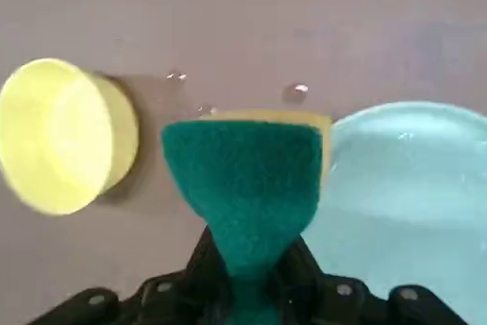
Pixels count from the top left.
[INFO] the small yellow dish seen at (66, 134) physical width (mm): 118
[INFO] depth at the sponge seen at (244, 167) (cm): 11.0
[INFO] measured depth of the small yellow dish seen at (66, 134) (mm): 321
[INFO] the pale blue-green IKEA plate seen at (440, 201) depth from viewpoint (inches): 9.4
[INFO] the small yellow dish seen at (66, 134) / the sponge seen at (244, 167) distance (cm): 27.6
